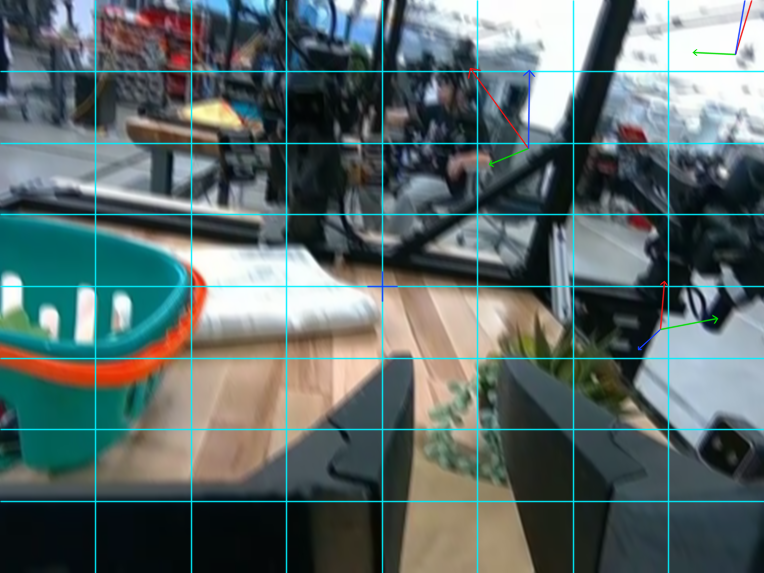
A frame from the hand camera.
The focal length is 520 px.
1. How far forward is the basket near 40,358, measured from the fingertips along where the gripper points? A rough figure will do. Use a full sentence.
To be level with the basket near 40,358, the gripper must still advance 12 centimetres.
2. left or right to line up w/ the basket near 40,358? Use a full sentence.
The side of the gripper that the basket near 40,358 is on is the left.
